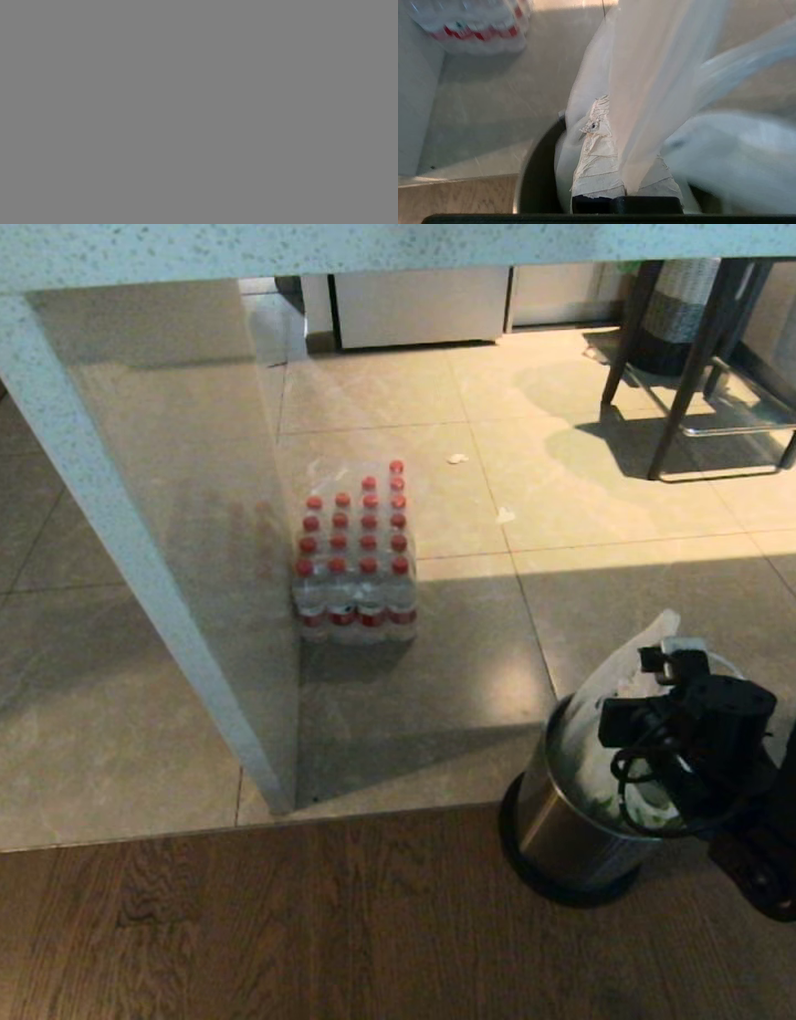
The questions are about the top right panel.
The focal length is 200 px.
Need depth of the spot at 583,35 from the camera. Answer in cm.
65.9
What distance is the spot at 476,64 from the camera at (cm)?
61.9
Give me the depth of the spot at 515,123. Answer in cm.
54.0
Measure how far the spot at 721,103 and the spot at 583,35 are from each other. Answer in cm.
46.1
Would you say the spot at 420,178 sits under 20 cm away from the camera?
No
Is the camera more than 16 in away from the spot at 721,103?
Yes
